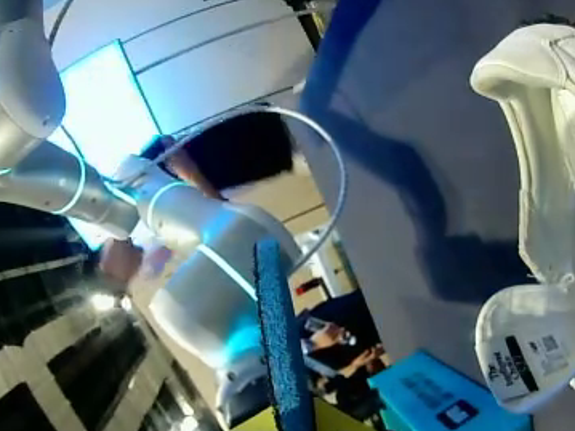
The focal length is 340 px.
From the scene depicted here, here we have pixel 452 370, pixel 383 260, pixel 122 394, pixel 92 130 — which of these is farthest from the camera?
pixel 122 394

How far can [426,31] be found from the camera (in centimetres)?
29.9

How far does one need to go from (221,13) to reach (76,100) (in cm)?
125.8

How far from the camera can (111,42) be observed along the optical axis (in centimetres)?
119.8

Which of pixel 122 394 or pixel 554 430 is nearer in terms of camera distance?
pixel 554 430

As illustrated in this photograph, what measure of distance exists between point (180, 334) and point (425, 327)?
0.49 meters

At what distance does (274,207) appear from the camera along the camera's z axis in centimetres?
218.9

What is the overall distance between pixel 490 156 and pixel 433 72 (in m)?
0.11

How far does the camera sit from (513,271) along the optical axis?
12.27 inches

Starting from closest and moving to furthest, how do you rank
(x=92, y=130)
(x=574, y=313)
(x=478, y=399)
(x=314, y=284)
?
(x=574, y=313) → (x=478, y=399) → (x=92, y=130) → (x=314, y=284)

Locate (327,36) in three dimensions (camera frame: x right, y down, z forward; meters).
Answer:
(0.062, -0.306, 0.513)

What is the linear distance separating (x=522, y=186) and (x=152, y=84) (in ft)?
7.41

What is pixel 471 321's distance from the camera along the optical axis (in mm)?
428

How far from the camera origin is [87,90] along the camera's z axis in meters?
1.26

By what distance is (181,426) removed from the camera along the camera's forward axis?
18.539ft

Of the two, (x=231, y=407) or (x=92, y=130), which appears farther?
(x=92, y=130)

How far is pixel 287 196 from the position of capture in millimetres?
2191

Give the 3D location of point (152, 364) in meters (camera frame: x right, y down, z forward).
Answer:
(-2.686, 2.813, 5.796)

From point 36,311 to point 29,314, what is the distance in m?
0.17

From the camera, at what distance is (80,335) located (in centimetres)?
450.7

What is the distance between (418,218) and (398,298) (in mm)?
286

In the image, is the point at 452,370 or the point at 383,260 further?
the point at 383,260

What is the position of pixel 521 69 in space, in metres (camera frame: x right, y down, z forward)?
(0.100, -0.070, 0.114)
